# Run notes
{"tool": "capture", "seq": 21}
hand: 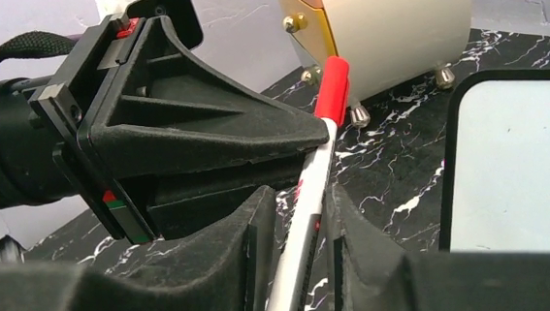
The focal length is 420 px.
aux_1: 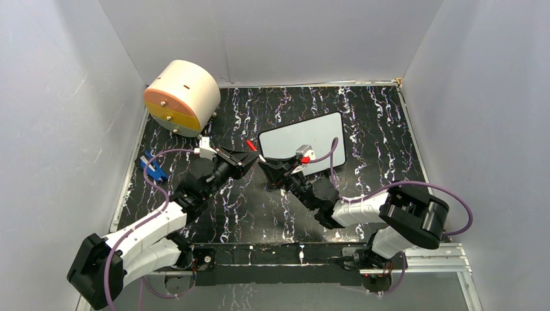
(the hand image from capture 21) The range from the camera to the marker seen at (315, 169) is 5.9 in.
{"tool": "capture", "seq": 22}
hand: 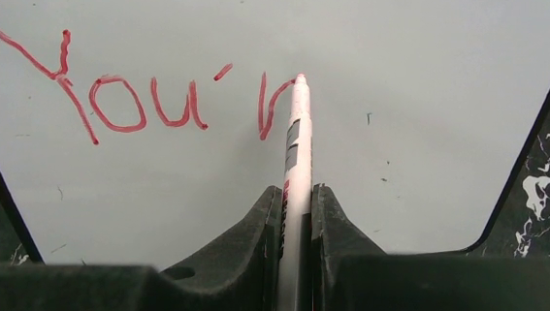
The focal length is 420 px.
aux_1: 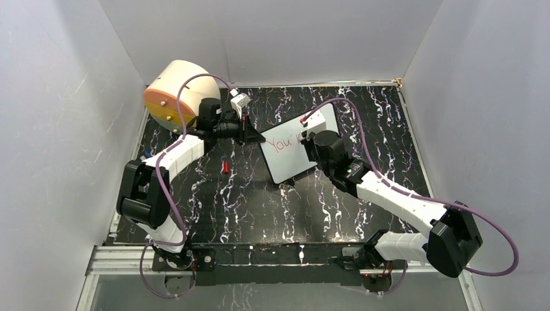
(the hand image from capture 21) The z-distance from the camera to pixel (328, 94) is 7.0 in.
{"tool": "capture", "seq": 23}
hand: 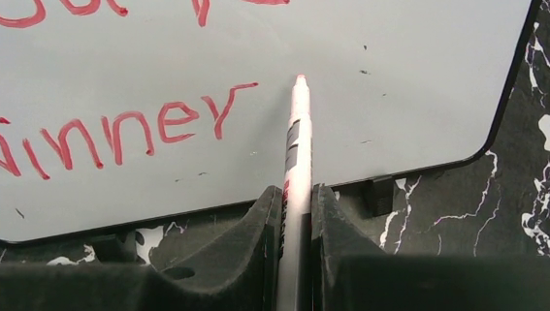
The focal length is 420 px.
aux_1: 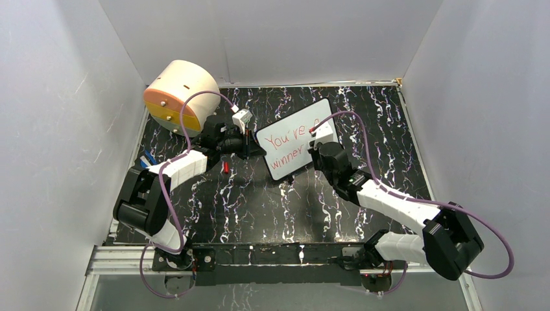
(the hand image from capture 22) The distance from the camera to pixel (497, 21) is 7.4 in.
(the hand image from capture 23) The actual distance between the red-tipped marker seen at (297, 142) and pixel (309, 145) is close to 0.2 in.
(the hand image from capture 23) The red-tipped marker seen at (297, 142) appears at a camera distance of 6.2 in.
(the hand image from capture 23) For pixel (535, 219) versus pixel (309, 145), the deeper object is pixel (535, 219).
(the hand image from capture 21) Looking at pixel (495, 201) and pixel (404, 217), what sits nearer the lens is pixel (495, 201).
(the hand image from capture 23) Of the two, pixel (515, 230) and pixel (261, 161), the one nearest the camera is pixel (261, 161).
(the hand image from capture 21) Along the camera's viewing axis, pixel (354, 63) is 17.6 in out.
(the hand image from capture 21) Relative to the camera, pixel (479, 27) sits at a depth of 25.0 in.
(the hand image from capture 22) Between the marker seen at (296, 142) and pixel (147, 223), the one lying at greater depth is pixel (147, 223).
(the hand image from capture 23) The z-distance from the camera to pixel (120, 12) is 6.6 in.
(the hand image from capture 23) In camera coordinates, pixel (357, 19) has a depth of 7.0 in.
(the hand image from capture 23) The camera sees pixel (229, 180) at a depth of 9.1 in.
